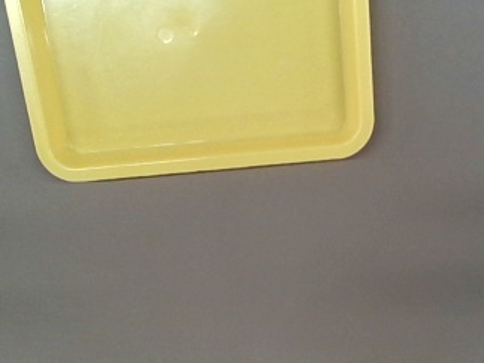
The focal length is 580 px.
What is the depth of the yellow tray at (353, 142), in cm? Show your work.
Actual span: about 33.8 cm
Edges: (13, 38), (370, 5)
Span in the image = sqrt((370 - 13)^2 + (38 - 5)^2) = 359 px
Depth = focal length * actual span / span in the image = 580 * 33.8 / 359 = 54.6 cm
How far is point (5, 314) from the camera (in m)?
0.649
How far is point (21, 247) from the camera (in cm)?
62.7
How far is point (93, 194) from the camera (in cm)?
60.9
